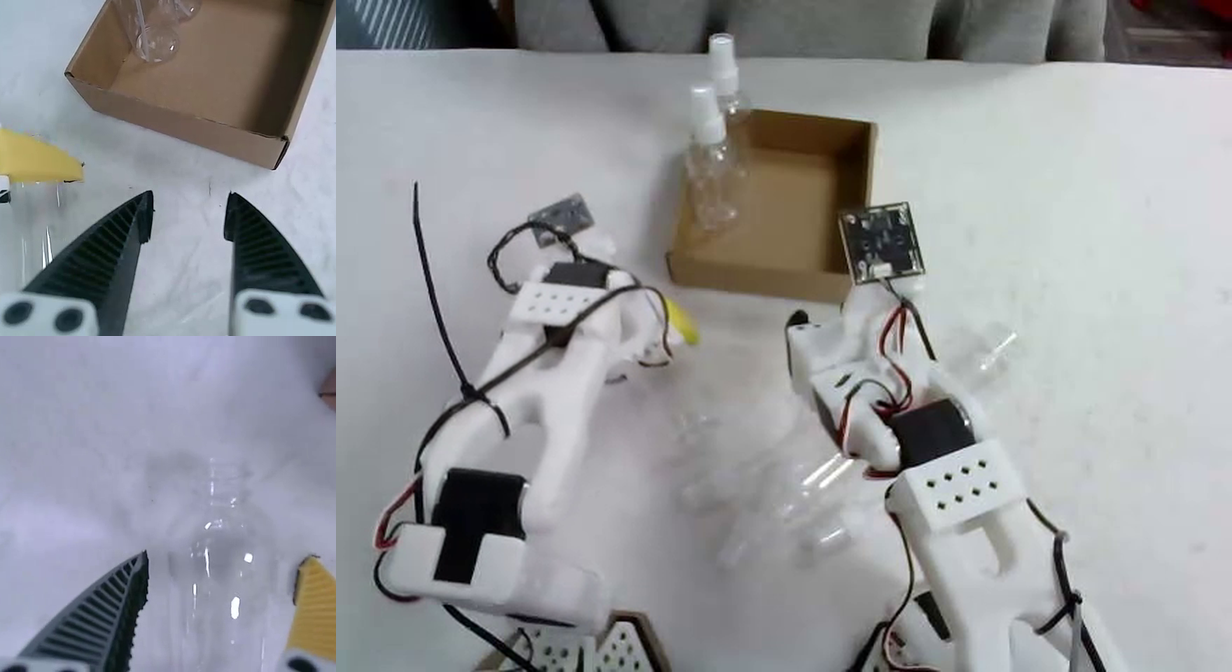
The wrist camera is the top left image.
further back: the spot at 298,79 or the spot at 301,236:
spot at 298,79
the open brown cardboard box at 183,126 range from camera (centimeters):
22
estimated depth of the spot at 190,155 (centimeters):
24
camera-nearest of the spot at 0,255 and the spot at 15,111:
spot at 0,255
measured depth of the spot at 275,258 (centimeters):
10
the spot at 82,207 distance to camera (centimeters):
24
line length the open brown cardboard box at 183,126 to the spot at 0,255 (centimeters):
16
